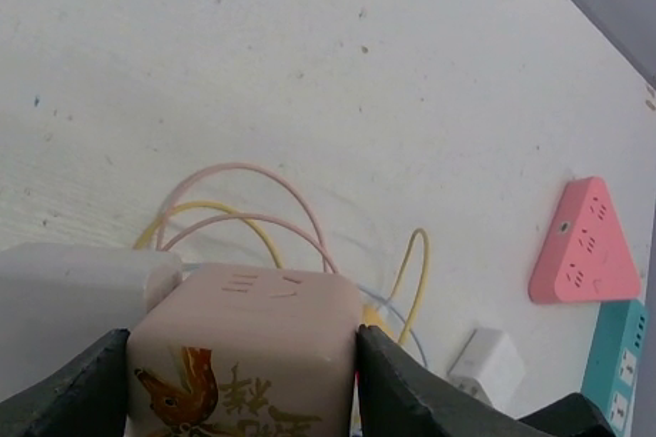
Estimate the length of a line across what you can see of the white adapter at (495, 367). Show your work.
Physical size ≈ 5.6 cm
Endpoints: (464, 349), (519, 382)
Size in the image = √((519 − 464)² + (382 − 349)²) = 64 px
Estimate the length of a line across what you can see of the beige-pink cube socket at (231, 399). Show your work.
Physical size ≈ 5.3 cm
Endpoints: (130, 391), (349, 409)
Size in the image = √((349 − 130)² + (409 − 391)²) = 220 px
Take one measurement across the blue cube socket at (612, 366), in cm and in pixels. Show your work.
Physical size ≈ 5.3 cm
Endpoints: (588, 362), (635, 371)
Size in the image = √((635 − 588)² + (371 − 362)²) = 48 px
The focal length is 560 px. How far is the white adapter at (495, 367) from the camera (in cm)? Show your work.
Distance from the camera = focal length × physical size / size in the image = 560 × 5.6 / 64 = 49.0 cm
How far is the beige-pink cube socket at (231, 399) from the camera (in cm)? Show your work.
Distance from the camera = focal length × physical size / size in the image = 560 × 5.3 / 220 = 13.5 cm
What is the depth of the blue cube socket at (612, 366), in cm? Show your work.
Distance from the camera = focal length × physical size / size in the image = 560 × 5.3 / 48 = 61.8 cm
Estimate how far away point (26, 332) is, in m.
0.17
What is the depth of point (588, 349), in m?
0.61
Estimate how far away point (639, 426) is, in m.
0.71
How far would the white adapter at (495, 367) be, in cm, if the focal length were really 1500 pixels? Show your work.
Distance from the camera = focal length × physical size / size in the image = 1500 × 5.6 / 64 = 131.2 cm
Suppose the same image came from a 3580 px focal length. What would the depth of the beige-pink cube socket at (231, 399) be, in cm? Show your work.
Distance from the camera = focal length × physical size / size in the image = 3580 × 5.3 / 220 = 86.2 cm
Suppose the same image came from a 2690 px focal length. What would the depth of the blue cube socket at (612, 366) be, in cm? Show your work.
Distance from the camera = focal length × physical size / size in the image = 2690 × 5.3 / 48 = 297.0 cm
